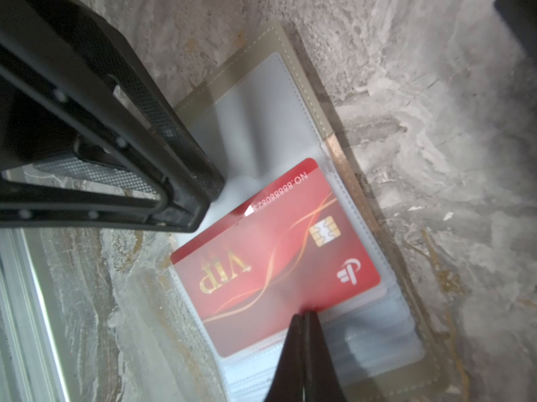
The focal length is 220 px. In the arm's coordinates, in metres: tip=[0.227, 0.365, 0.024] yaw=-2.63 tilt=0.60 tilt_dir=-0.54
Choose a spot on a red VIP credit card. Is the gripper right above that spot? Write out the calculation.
Red VIP credit card: pixel (280, 261)
Spot straight below the gripper: (307, 313)
Error right in the picture ≈ -0.009 m
Error up in the picture ≈ 0.025 m
Picture right, in the arm's axes = (cos(yaw), sin(yaw)) = (cos(-2.63), sin(-2.63)) = (-0.872, -0.490)
Picture up, in the arm's axes = (-sin(yaw), cos(yaw)) = (0.490, -0.872)
Move = error right × picture right + error up × picture up = -0.009 × (-0.872, -0.490) + 0.025 × (0.490, -0.872) = (0.020, -0.017) m
New position = tip + move = (0.227, 0.365) + (0.020, -0.017) = (0.247, 0.348) m
Length of the move = √(0.020² + (-0.017)²) = 0.026 m
Lined up (within 0.02 m)? 0.026 ≥ 0.02, so no
